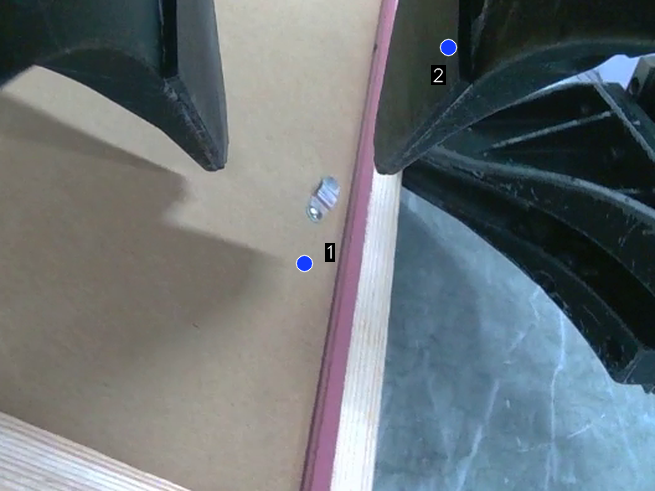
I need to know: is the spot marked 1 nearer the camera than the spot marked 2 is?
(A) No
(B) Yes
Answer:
(A) No
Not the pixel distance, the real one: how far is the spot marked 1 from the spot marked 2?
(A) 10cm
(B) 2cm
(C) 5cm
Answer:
(A) 10cm
